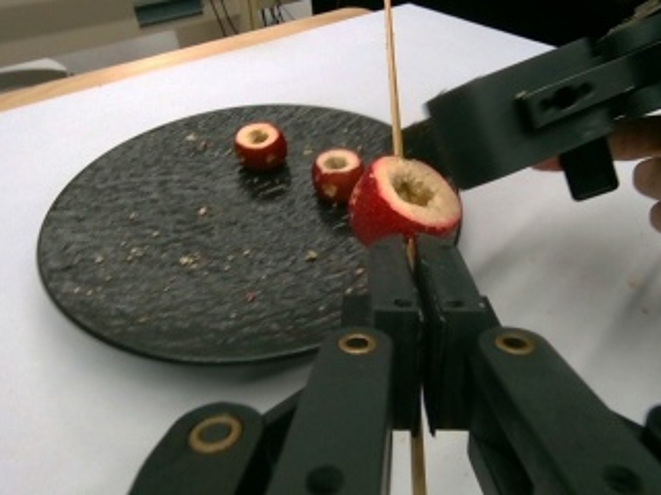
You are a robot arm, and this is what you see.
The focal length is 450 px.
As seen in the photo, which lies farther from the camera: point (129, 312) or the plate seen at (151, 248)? the plate seen at (151, 248)
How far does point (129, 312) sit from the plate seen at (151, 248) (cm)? ~4.4 centimetres
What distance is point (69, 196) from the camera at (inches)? ~9.4 inches
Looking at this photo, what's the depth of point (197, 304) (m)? ~0.197 metres
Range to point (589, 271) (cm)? ~22.2 centimetres
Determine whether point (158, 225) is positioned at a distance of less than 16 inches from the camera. yes
